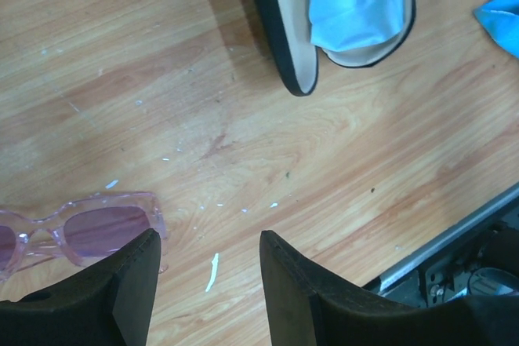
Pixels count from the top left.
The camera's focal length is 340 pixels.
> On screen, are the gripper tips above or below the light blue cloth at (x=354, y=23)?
In the camera image, the gripper tips are below the light blue cloth at (x=354, y=23).
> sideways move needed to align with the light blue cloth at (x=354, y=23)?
It comes to 3.7 inches to the right.
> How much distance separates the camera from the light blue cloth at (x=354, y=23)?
That's 8.7 inches.
